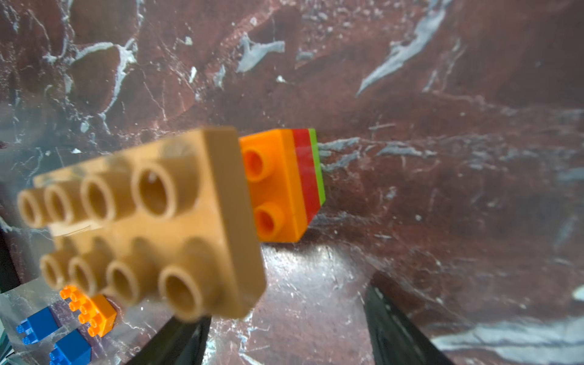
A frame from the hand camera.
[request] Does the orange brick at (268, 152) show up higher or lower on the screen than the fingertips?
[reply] higher
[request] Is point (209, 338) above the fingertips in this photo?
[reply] no
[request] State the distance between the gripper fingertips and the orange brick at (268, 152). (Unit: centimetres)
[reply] 6.8 cm
